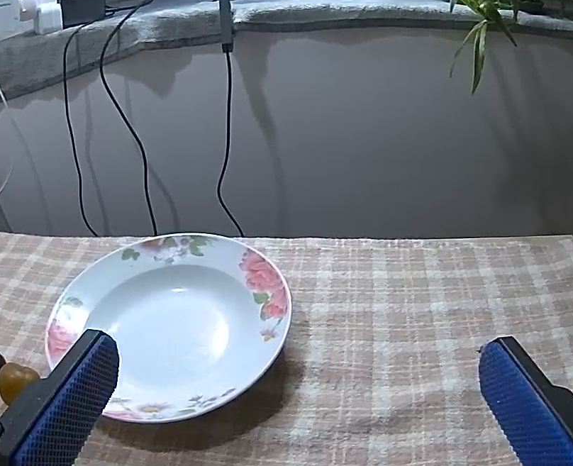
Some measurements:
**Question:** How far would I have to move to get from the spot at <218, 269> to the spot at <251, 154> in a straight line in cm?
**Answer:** 24.5cm

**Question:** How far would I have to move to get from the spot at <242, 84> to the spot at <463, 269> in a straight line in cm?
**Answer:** 32.6cm

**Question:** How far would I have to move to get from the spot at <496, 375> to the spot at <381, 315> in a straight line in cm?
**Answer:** 22.8cm

